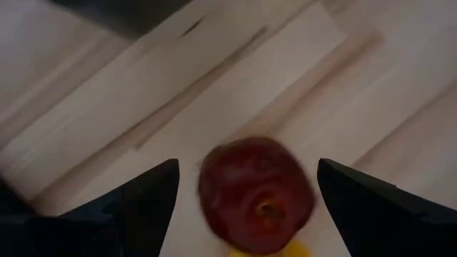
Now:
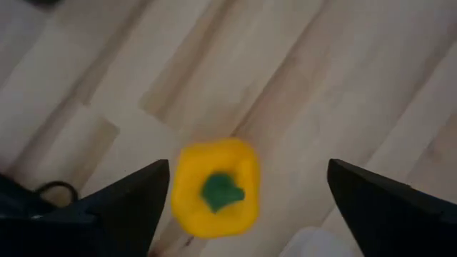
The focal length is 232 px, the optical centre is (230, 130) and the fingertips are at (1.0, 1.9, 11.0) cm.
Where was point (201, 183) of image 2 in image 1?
out of view
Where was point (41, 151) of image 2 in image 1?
[75, 187]
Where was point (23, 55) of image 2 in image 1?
[89, 79]
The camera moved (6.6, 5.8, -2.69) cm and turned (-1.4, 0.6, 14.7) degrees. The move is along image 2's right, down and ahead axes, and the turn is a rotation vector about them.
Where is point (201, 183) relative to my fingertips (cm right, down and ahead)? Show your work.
Match in image 1: out of view, so can't triangulate
Estimated depth: about 16.6 cm
Right of the camera = (x - centre x) * depth / focal length = (201 - 230) * 16.6 / 232 = -2.1 cm
Down from the camera = (y - centre y) * depth / focal length = (183 - 130) * 16.6 / 232 = 3.8 cm
Offset = (right, down, depth) - fingertips = (-2.1, 3.8, 16.6) - (1.0, 1.9, 11.0) = (-3.1, 1.9, 5.6) cm
Between the fingers? no
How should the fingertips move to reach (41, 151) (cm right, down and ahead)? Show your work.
Match in image 1: (75, 187)
Lens distortion: small
Without the rotation = (75, 187) rotated by (1.4, -0.6, -14.7) degrees = (92, 219)
Parallax in y = 219 - 151 = 68 px
Pixels from centre = 219 - 130 = 89 px
Depth = (focal length * move down - pixels from centre * move ahead) / parallax = (232 * 5.8 - 89 * (-2.69)) / 68 = (1345.6 - (-239.41)) / 68 = 1585.01 / 68 = 23.3 cm
Right of the camera: about -19.2 cm
Down from the camera: about 2.1 cm
Offset = (right, down, depth) - fingertips = (-19.2, 2.1, 23.3) - (1.0, 1.9, 11.0) = (-20.2, 0.2, 12.3) cm
Between the fingers? no
